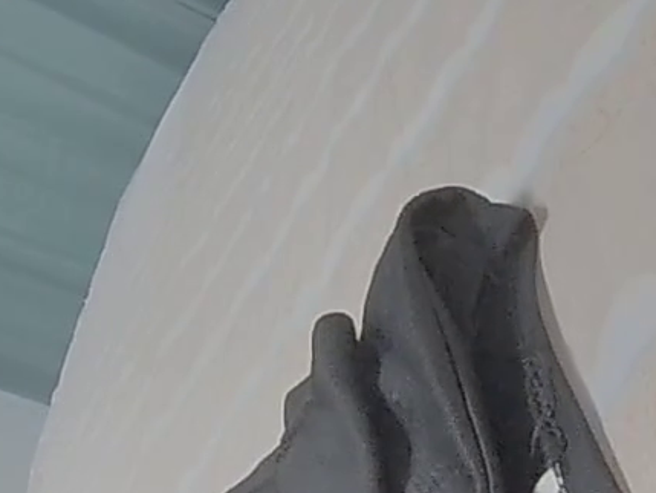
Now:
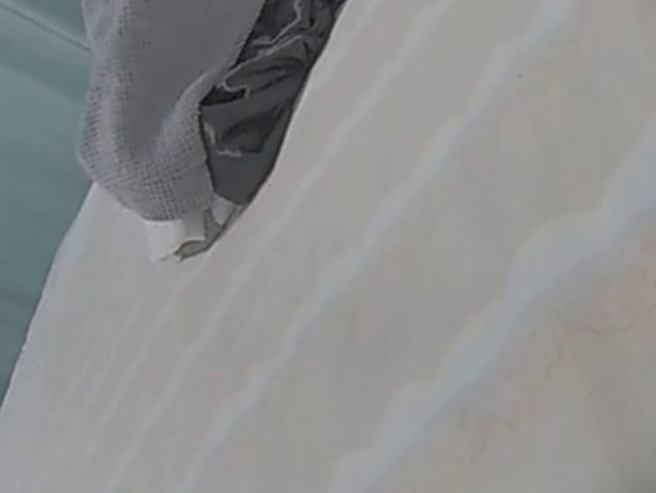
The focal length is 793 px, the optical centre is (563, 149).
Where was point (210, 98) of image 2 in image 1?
out of view
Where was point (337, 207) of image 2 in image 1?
out of view
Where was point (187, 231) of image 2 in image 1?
out of view
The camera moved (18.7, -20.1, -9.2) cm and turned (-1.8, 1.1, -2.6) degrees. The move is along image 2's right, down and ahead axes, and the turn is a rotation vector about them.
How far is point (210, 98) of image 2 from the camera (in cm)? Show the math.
Same point in image 1: out of view, so can't triangulate
Depth ≈ 37.8 cm
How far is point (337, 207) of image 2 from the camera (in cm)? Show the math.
Same point in image 1: out of view, so can't triangulate
Depth ≈ 27.8 cm
